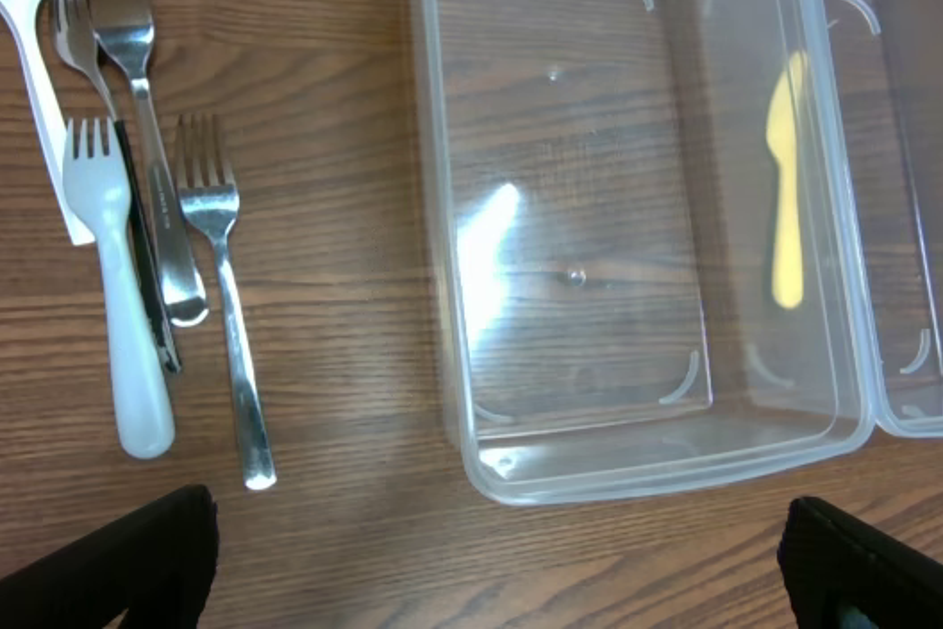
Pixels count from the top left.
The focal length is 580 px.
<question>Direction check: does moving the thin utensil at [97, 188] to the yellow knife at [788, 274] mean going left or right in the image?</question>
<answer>right</answer>
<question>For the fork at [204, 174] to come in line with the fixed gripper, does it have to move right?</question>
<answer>yes</answer>
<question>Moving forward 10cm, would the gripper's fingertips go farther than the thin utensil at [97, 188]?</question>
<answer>no</answer>
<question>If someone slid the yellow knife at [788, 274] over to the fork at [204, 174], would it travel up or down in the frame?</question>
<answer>up</answer>
